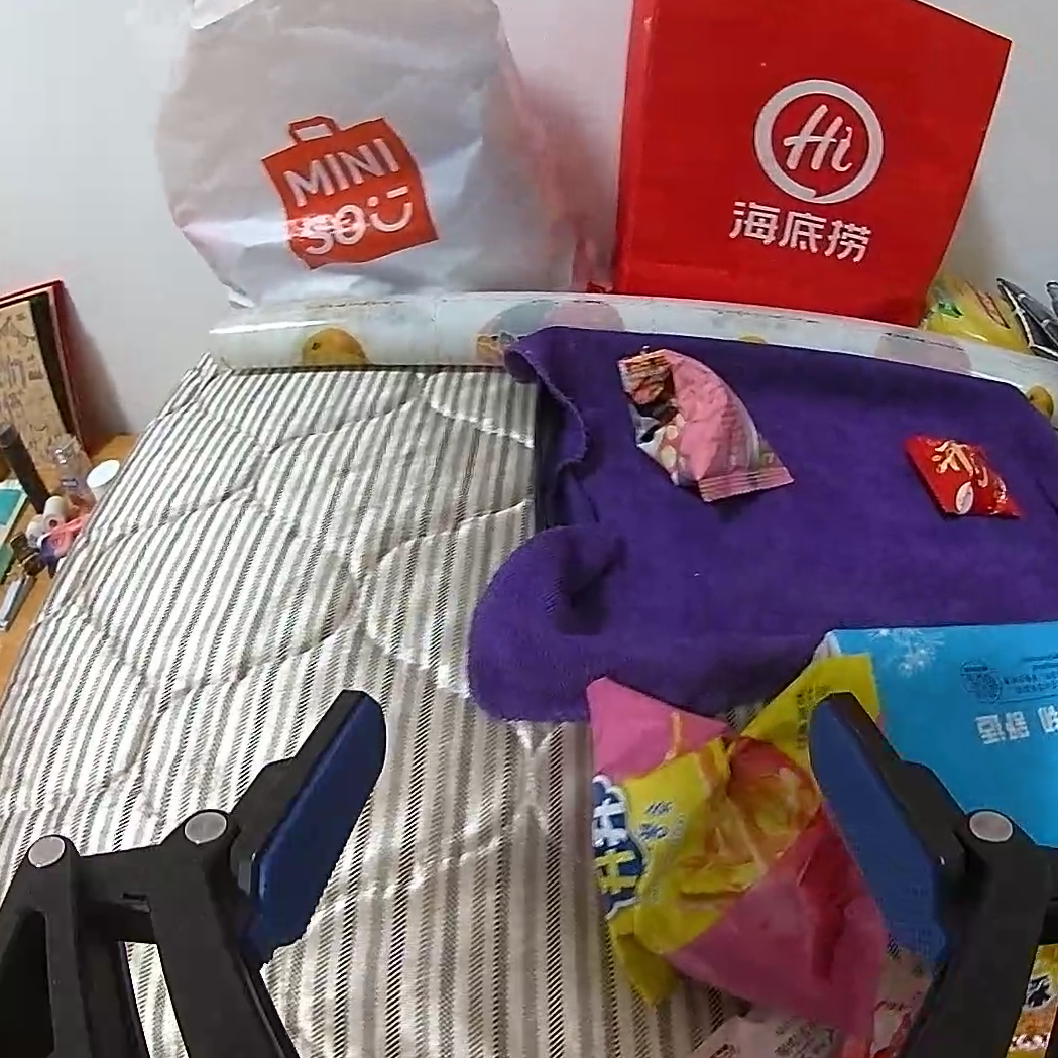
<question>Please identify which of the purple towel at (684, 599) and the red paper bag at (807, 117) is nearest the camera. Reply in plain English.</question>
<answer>The purple towel, I think.</answer>
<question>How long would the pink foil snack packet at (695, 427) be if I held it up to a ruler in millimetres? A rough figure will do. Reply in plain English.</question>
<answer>I'd put the pink foil snack packet at (695, 427) at 77 mm.</answer>
